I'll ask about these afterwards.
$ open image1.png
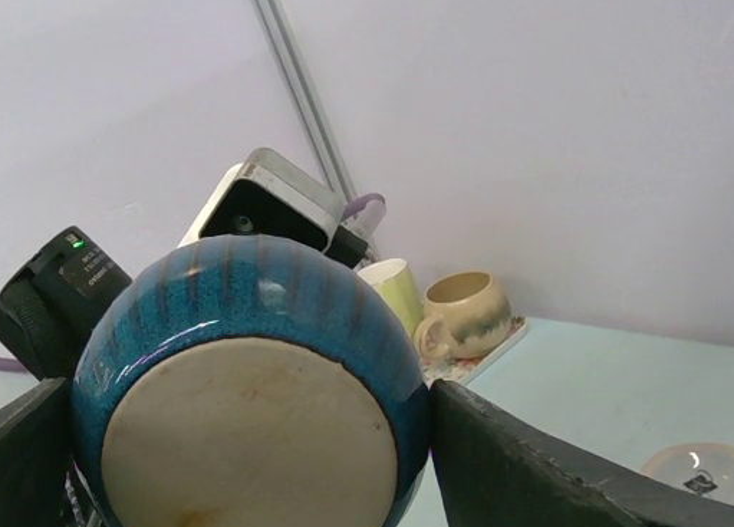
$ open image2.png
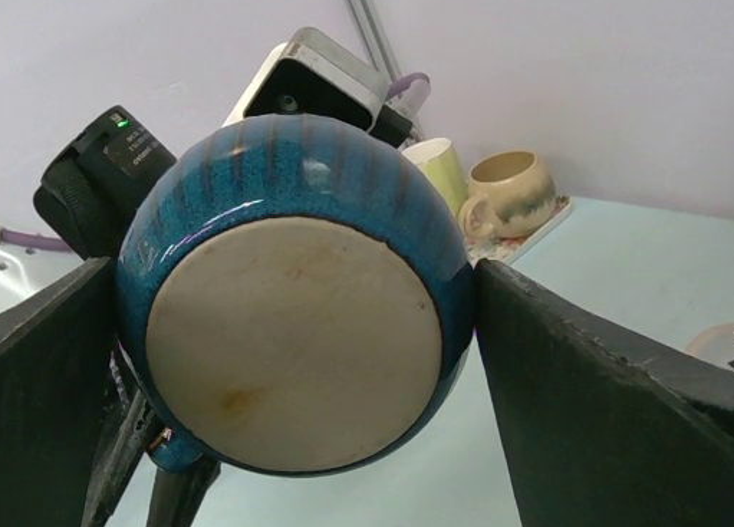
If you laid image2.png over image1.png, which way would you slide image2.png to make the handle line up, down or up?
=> down
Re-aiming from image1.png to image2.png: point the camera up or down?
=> down
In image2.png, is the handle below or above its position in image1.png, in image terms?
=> above
